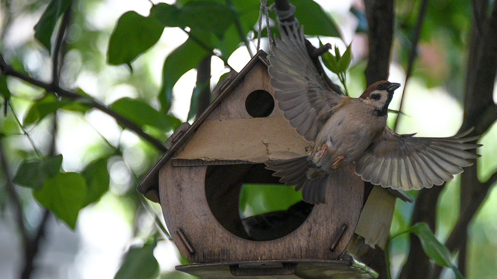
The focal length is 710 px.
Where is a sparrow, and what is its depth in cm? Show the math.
Position in the image: (352, 130)
Edges: (271, 85), (447, 180)
Apparent size = √((447 − 271)² + (180 − 85)²) = 200 px
True size ≈ 17.5 cm
Distance from the camera = focal length × true size ÷ apparent size = 710 × 17.5 ÷ 200 = 62.1 cm
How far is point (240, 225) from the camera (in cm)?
80.2
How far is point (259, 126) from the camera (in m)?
0.651
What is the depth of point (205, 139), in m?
0.657
